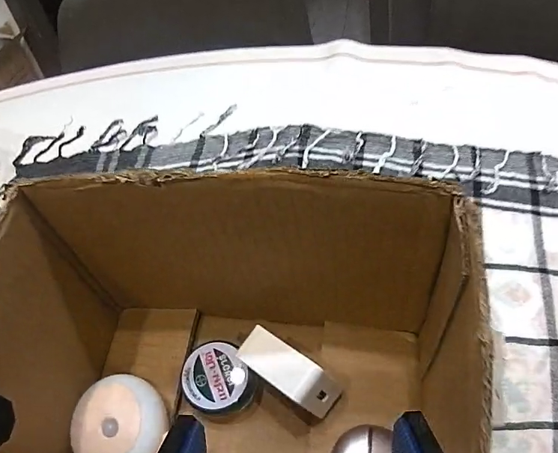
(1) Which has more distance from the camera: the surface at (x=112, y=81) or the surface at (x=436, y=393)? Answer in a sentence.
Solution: The surface at (x=112, y=81) is further.
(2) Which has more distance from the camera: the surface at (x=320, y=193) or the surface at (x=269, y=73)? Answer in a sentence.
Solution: The surface at (x=269, y=73) is further.
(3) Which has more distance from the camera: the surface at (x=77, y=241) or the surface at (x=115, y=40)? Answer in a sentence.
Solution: The surface at (x=115, y=40) is further.
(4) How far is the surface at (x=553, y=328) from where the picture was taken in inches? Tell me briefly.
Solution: Somewhere near 11.1 in.
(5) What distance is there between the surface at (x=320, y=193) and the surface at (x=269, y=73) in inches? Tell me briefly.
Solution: Best guess: 14.2 in.
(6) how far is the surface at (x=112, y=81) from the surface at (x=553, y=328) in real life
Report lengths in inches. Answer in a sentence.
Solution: They're about 22.7 in apart.
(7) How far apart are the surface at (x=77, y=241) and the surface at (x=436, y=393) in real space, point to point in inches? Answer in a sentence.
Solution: That's roughly 8.7 in.
